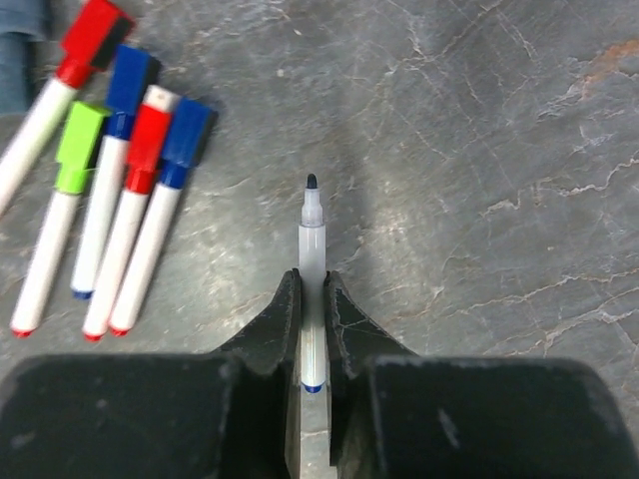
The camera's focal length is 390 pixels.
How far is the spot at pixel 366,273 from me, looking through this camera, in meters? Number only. 0.165
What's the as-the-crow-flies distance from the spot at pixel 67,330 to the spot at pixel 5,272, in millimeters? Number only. 37
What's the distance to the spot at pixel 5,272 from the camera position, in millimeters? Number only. 171
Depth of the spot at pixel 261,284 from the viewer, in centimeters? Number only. 16.8
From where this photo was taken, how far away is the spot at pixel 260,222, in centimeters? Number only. 16.2
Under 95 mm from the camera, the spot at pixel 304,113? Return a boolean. False
